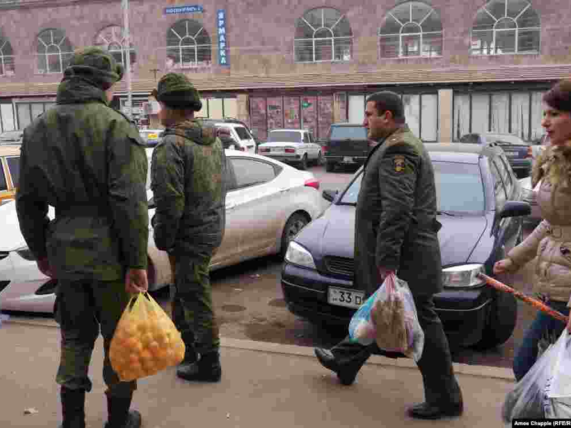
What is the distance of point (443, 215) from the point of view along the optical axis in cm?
547

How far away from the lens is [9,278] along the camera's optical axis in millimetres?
5554

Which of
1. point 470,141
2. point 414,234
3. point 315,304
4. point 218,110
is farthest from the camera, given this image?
point 218,110

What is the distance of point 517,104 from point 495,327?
3027 centimetres

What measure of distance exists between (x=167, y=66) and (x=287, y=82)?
25.1ft

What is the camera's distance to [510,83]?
3254 centimetres

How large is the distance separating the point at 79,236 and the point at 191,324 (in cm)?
121

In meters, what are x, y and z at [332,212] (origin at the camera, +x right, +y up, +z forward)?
(0.42, 0.01, 5.75)

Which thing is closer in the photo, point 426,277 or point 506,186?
point 426,277

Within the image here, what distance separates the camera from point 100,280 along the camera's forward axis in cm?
311

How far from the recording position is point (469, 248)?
4817 mm

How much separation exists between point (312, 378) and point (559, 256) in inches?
74.8

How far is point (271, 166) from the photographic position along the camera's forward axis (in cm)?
803

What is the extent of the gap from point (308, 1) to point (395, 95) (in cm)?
3381

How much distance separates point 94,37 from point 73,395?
3951 centimetres

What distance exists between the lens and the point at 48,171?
10.0ft

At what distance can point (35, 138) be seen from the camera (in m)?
3.08

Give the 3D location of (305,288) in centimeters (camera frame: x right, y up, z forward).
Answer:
(15, -56, 496)

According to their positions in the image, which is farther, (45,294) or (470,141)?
(470,141)

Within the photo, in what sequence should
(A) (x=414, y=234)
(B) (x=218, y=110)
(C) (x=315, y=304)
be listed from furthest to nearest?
(B) (x=218, y=110)
(C) (x=315, y=304)
(A) (x=414, y=234)

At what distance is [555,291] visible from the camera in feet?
9.44

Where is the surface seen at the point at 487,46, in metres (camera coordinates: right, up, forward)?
(10.27, 8.53, 33.47)

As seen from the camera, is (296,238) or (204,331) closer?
(204,331)
